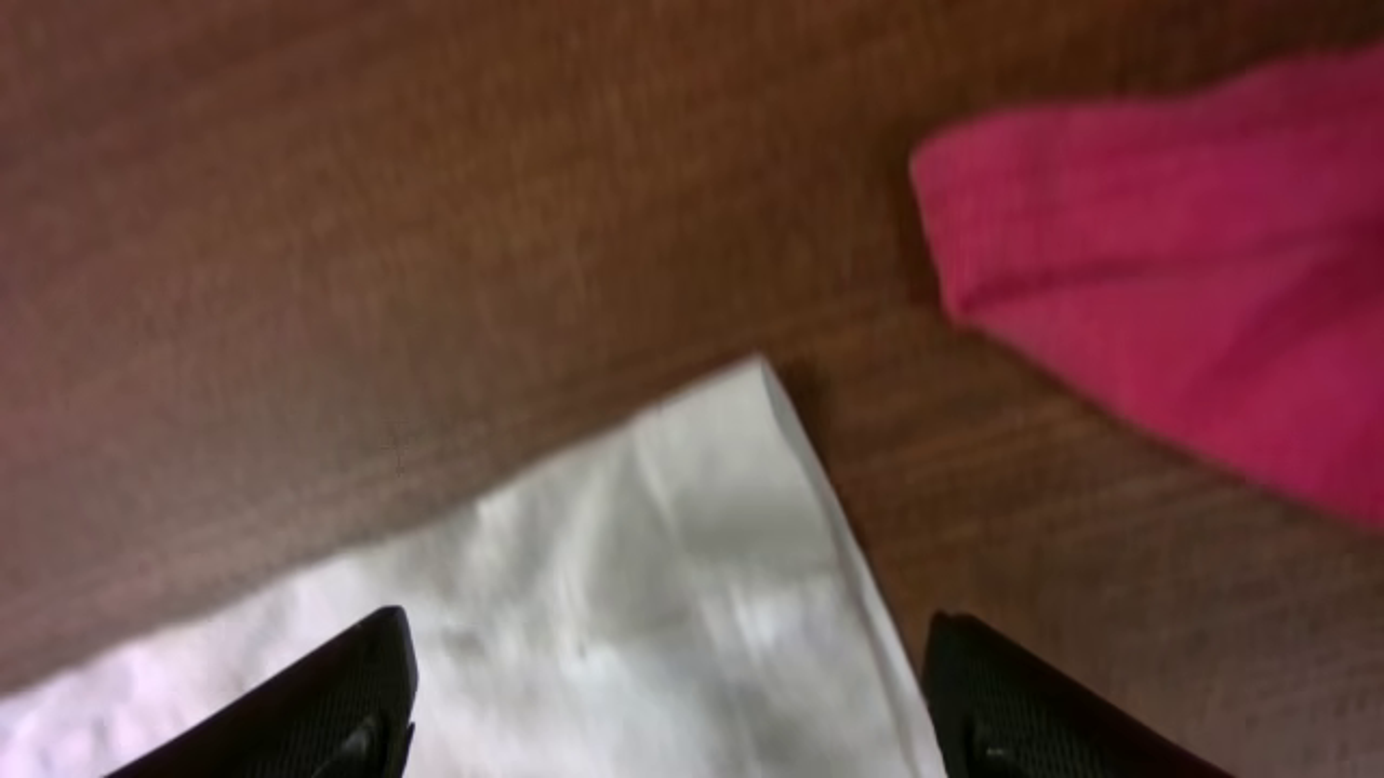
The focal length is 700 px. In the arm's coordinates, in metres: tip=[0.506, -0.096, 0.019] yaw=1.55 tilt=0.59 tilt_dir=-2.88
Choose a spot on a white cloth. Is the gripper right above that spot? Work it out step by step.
White cloth: pixel (656, 638)
Spot straight below the gripper: (716, 607)
Offset right in the image: about -0.011 m
Offset up in the image: about -0.005 m
Image right, in the arm's axes = (cos(yaw), sin(yaw)) = (cos(1.55), sin(1.55)) = (0.021, 1.000)
Image up, in the arm's axes = (-sin(yaw), cos(yaw)) = (-1.000, 0.021)
Move = offset right * image right + offset up * image up = -0.011 * (0.021, 1.000) + (-0.005) * (-1.000, 0.021) = (0.005, -0.011) m
Target = tip + move = (0.506, -0.096) + (0.005, -0.011) = (0.511, -0.107) m
Distance to move = sqrt(0.005^2 + (-0.011)^2) = 0.012 m
Lined up (within 0.02 m)? 0.012 < 0.02, so yes
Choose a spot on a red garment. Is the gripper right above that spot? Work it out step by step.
Red garment: pixel (1155, 227)
Spot straight below the gripper: (716, 607)
Offset right in the image: about 0.071 m
Offset up in the image: about 0.062 m
Image right, in the arm's axes = (cos(yaw), sin(yaw)) = (cos(1.55), sin(1.55)) = (0.021, 1.000)
Image up, in the arm's axes = (-sin(yaw), cos(yaw)) = (-1.000, 0.021)
Move = offset right * image right + offset up * image up = 0.071 * (0.021, 1.000) + 0.062 * (-1.000, 0.021) = (-0.061, 0.072) m
Target = tip + move = (0.506, -0.096) + (-0.061, 0.072) = (0.445, -0.024) m
Distance to move = sqrt((-0.061)^2 + 0.072^2) = 0.094 m
Lined up (within 0.02 m)? 0.094 >= 0.02, so no
